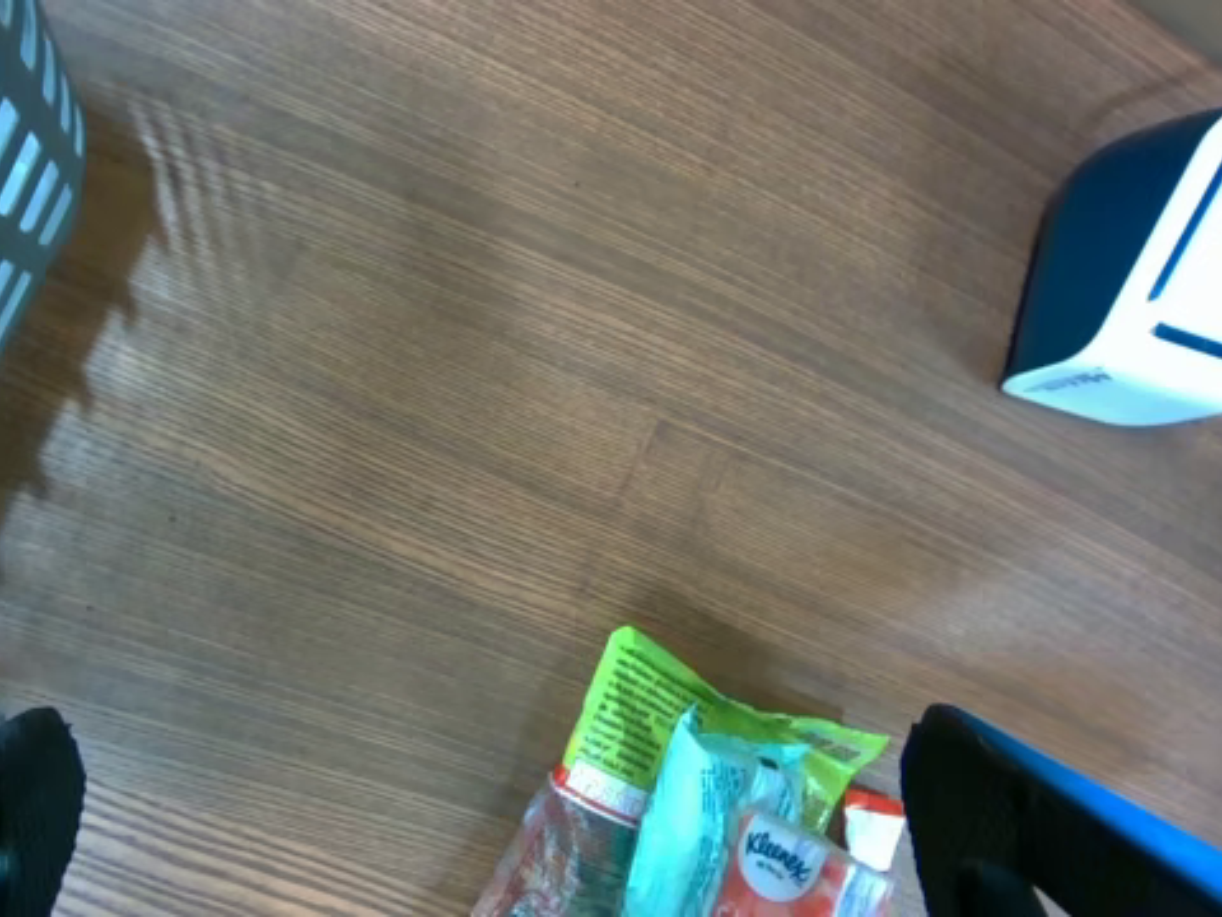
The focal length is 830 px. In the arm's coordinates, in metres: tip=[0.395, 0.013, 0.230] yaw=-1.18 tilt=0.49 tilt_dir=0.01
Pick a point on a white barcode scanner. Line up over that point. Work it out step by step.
White barcode scanner: pixel (1159, 329)
Going straight down, the gripper lands at: (377, 539)
Offset right in the picture ≈ 0.303 m
Offset up in the picture ≈ 0.088 m
Picture right, in the arm's axes = (cos(yaw), sin(yaw)) = (cos(-1.18), sin(-1.18)) = (0.381, -0.925)
Picture up, in the arm's axes = (-sin(yaw), cos(yaw)) = (0.925, 0.381)
Move = offset right × picture right + offset up × picture up = 0.303 × (0.381, -0.925) + 0.088 × (0.925, 0.381) = (0.197, -0.247) m
Target = tip + move = (0.395, 0.013) + (0.197, -0.247) = (0.592, -0.234) m
Distance to move = √(0.197² + (-0.247)²) = 0.316 m
Already lined up (within 0.02 m)? 0.316 ≥ 0.02, so no
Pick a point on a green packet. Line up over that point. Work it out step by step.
Green packet: pixel (642, 686)
Going straight down, the gripper lands at: (377, 539)
Offset right in the picture ≈ 0.106 m
Offset up in the picture ≈ -0.058 m
Picture right, in the arm's axes = (cos(yaw), sin(yaw)) = (cos(-1.18), sin(-1.18)) = (0.381, -0.925)
Picture up, in the arm's axes = (-sin(yaw), cos(yaw)) = (0.925, 0.381)
Move = offset right × picture right + offset up × picture up = 0.106 × (0.381, -0.925) + (-0.058) × (0.925, 0.381) = (-0.013, -0.120) m
Target = tip + move = (0.395, 0.013) + (-0.013, -0.120) = (0.382, -0.107) m
Distance to move = √((-0.013)² + (-0.120)²) = 0.121 m
Already lined up (within 0.02 m)? 0.121 ≥ 0.02, so no
